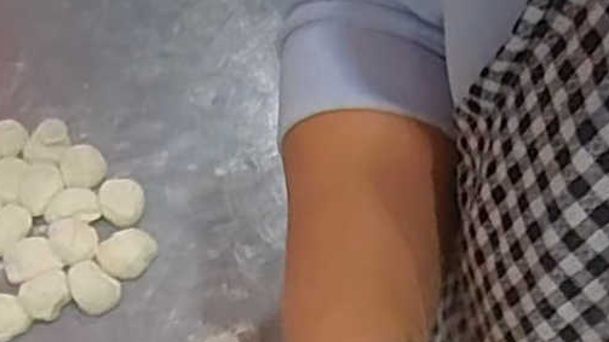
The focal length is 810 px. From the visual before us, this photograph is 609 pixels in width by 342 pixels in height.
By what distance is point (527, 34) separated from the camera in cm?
24.5

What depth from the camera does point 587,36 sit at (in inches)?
8.90

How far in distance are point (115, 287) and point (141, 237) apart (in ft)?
0.13

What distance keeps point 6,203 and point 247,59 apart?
0.22m

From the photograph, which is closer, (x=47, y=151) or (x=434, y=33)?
(x=434, y=33)

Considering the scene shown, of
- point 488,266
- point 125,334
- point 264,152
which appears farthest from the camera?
point 264,152

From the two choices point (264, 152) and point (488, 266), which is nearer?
point (488, 266)

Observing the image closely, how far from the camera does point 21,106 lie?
62.1 cm

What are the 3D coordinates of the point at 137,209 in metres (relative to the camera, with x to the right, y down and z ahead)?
(-0.119, 0.027, 0.569)

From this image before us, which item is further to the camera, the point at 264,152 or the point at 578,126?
the point at 264,152

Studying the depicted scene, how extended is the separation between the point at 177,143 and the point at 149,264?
0.341ft

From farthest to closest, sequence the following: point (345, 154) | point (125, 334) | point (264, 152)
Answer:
point (264, 152) → point (125, 334) → point (345, 154)

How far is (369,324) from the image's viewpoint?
0.900ft

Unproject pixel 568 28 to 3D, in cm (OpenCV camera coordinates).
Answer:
(7.5, -4.1, 23.6)

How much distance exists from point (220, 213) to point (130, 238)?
0.222 feet

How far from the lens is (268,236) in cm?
57.5

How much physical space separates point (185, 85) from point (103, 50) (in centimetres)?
7.6

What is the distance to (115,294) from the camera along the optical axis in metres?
0.55

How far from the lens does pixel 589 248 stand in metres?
0.24

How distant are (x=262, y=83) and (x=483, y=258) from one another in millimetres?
384

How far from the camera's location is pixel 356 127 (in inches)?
12.38

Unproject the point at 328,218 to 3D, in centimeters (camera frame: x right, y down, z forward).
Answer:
(0.8, 1.7, 29.9)

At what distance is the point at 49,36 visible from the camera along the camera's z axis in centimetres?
64.7
